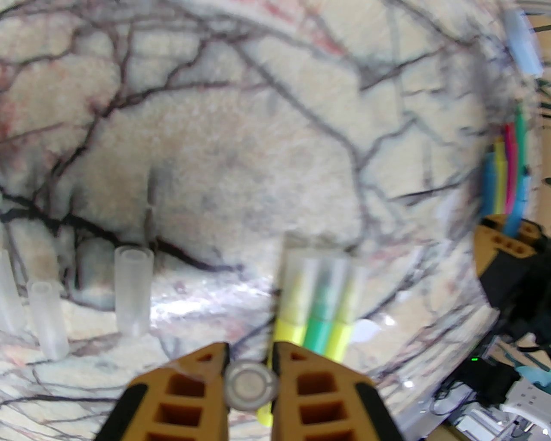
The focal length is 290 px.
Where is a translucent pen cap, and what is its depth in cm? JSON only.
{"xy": [301, 262], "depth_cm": 12.7}
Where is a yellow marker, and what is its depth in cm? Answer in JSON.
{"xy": [347, 313], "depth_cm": 14.1}
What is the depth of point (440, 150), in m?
0.159
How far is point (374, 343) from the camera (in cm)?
18.5
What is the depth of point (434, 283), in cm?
19.8
